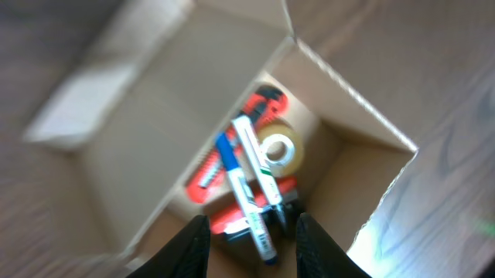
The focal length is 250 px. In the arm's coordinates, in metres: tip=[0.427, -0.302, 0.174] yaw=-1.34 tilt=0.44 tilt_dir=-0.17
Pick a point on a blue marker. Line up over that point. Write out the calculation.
Blue marker: pixel (243, 193)
Where the gripper would land: (219, 162)
Offset right in the picture ≈ 0.021 m
Offset up in the picture ≈ -0.027 m
Picture right, in the arm's axes = (cos(yaw), sin(yaw)) = (cos(-1.34), sin(-1.34)) = (0.229, -0.973)
Picture up, in the arm's axes = (-sin(yaw), cos(yaw)) = (0.973, 0.229)
Move = offset right · picture right + offset up · picture up = 0.021 · (0.229, -0.973) + (-0.027) · (0.973, 0.229) = (-0.021, -0.027) m
Goal = tip + move = (0.427, -0.302) + (-0.021, -0.027) = (0.406, -0.329) m
Distance to move = √((-0.021)² + (-0.027)²) = 0.034 m
Lined up before the move (within 0.02 m)? 0.034 ≥ 0.02, so no
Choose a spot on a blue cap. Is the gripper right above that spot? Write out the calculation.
Blue cap: pixel (230, 164)
Where the gripper would land: (219, 162)
Offset right in the picture ≈ 0.010 m
Offset up in the picture ≈ 0.000 m
Picture right, in the arm's axes = (cos(yaw), sin(yaw)) = (cos(-1.34), sin(-1.34)) = (0.229, -0.973)
Picture up, in the arm's axes = (-sin(yaw), cos(yaw)) = (0.973, 0.229)
Move = offset right · picture right + offset up · picture up = 0.010 · (0.229, -0.973) + 0.000 · (0.973, 0.229) = (0.002, -0.010) m
Goal = tip + move = (0.427, -0.302) + (0.002, -0.010) = (0.429, -0.312) m
Distance to move = √(0.002² + (-0.010)²) = 0.010 m
Lined up (within 0.02 m)? 0.010 < 0.02, so yes
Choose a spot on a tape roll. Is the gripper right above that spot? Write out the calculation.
Tape roll: pixel (275, 133)
Where the gripper would land: (219, 162)
Offset right in the picture ≈ 0.058 m
Offset up in the picture ≈ 0.031 m
Picture right, in the arm's axes = (cos(yaw), sin(yaw)) = (cos(-1.34), sin(-1.34)) = (0.229, -0.973)
Picture up, in the arm's axes = (-sin(yaw), cos(yaw)) = (0.973, 0.229)
Move = offset right · picture right + offset up · picture up = 0.058 · (0.229, -0.973) + 0.031 · (0.973, 0.229) = (0.043, -0.049) m
Goal = tip + move = (0.427, -0.302) + (0.043, -0.049) = (0.470, -0.351) m
Distance to move = √(0.043² + (-0.049)²) = 0.065 m
Lined up (within 0.02 m)? 0.065 ≥ 0.02, so no
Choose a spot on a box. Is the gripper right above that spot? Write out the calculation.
Box: pixel (233, 49)
Where the gripper would land: (219, 162)
Offset right in the picture ≈ 0.006 m
Offset up in the picture ≈ 0.096 m
Picture right, in the arm's axes = (cos(yaw), sin(yaw)) = (cos(-1.34), sin(-1.34)) = (0.229, -0.973)
Picture up, in the arm's axes = (-sin(yaw), cos(yaw)) = (0.973, 0.229)
Move = offset right · picture right + offset up · picture up = 0.006 · (0.229, -0.973) + 0.096 · (0.973, 0.229) = (0.095, 0.016) m
Goal = tip + move = (0.427, -0.302) + (0.095, 0.016) = (0.522, -0.286) m
Distance to move = √(0.095² + 0.016²) = 0.096 m
Lined up (within 0.02 m)? 0.096 ≥ 0.02, so no
